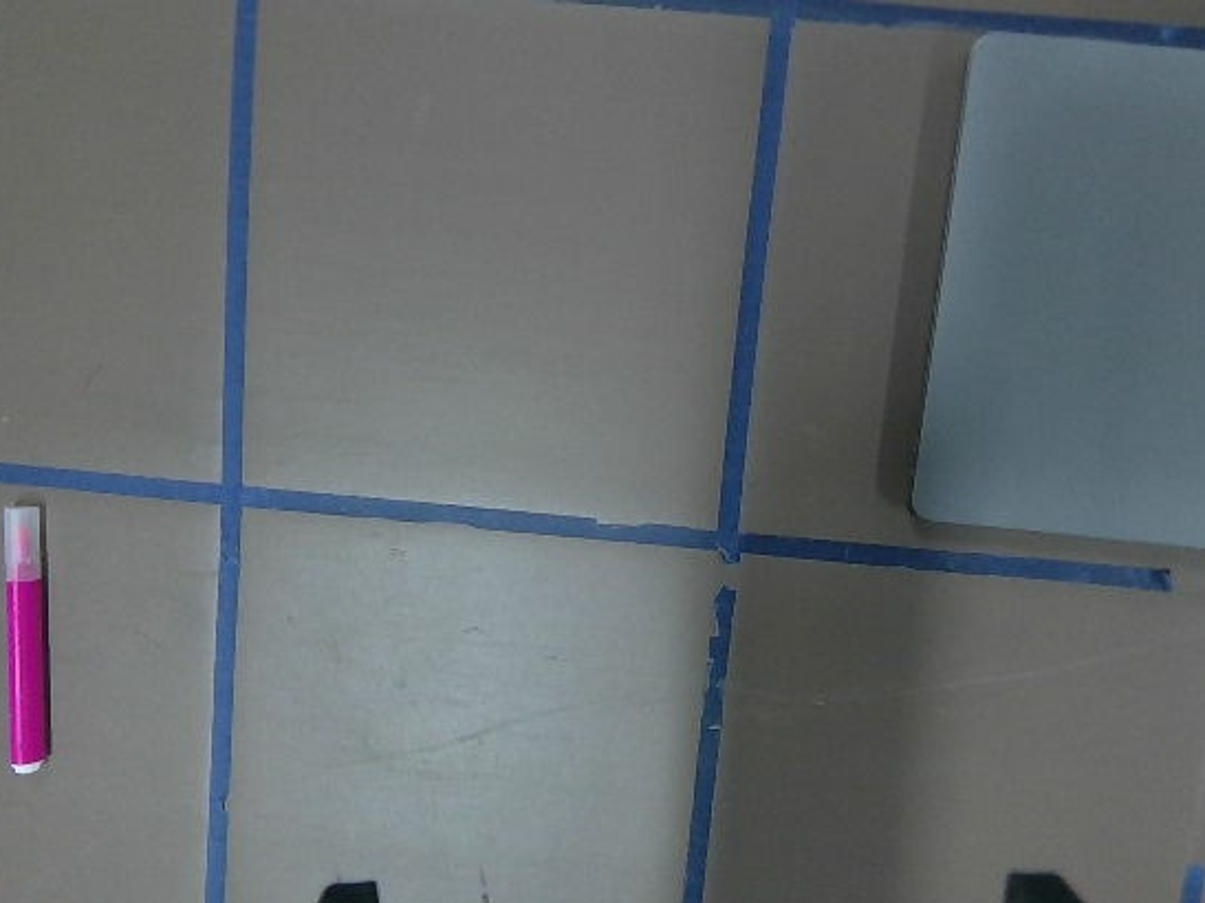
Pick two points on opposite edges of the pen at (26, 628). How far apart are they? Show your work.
Physical size ≈ 13.4 cm
Endpoints: (23, 505), (31, 771)
Apparent size = √((31 - 23)² + (771 - 505)²) = 266 px
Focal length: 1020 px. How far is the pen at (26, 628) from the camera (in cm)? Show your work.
Distance = focal length × physical size / apparent size = 1020 × 13.4 / 266 = 51.4 cm
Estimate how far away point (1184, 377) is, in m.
0.46
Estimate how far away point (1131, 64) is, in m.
0.44
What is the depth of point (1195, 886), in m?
0.49
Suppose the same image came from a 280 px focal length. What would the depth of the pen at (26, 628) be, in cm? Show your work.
Distance = focal length × physical size / apparent size = 280 × 13.4 / 266 = 14.1 cm
